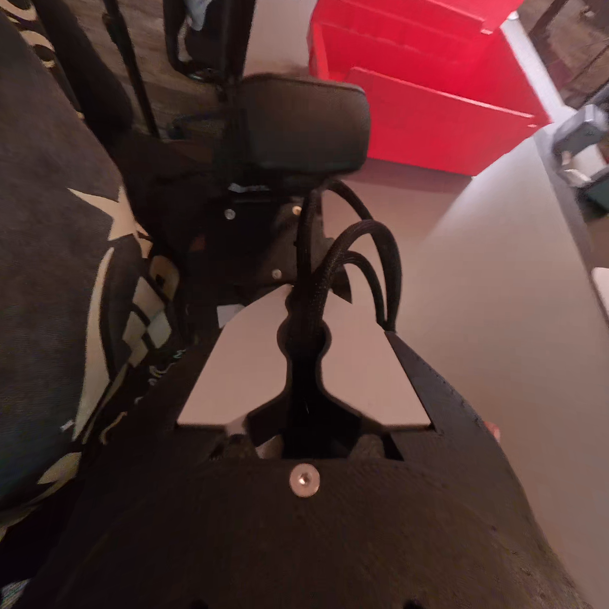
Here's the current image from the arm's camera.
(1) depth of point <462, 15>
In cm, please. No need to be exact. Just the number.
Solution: 38
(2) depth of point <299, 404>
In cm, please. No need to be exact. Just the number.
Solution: 12
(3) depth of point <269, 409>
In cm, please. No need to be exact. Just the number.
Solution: 7
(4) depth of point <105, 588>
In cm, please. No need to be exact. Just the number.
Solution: 4
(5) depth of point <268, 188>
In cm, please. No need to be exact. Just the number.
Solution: 13
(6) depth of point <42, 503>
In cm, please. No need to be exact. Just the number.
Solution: 18
